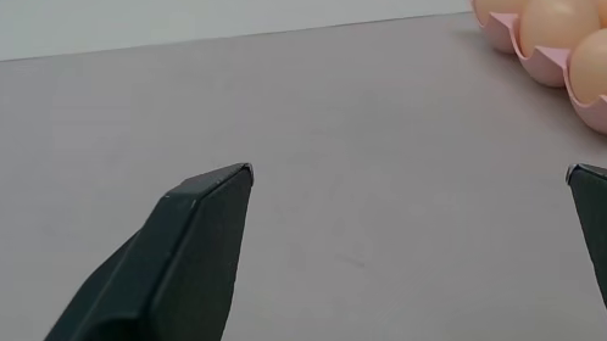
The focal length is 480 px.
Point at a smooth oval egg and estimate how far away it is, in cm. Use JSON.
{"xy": [561, 15], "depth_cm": 23.6}
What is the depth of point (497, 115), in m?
0.238
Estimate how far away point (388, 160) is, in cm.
21.1
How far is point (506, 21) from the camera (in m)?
0.257
